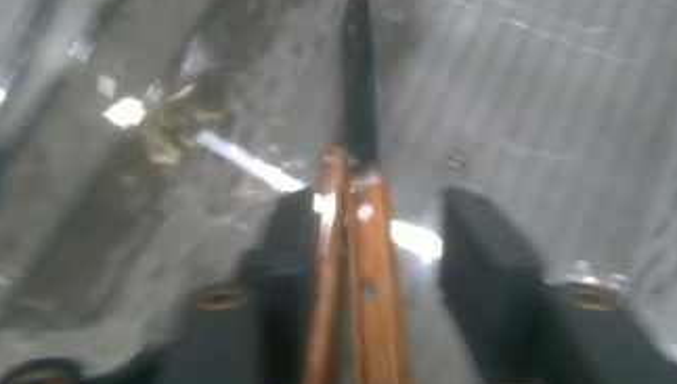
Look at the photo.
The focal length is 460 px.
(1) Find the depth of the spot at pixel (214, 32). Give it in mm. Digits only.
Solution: 209
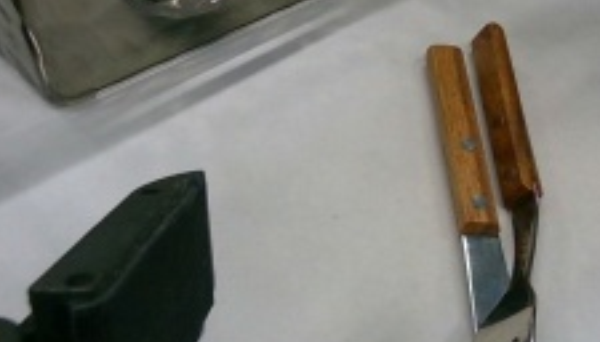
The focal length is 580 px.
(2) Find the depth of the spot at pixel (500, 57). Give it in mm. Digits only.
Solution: 236
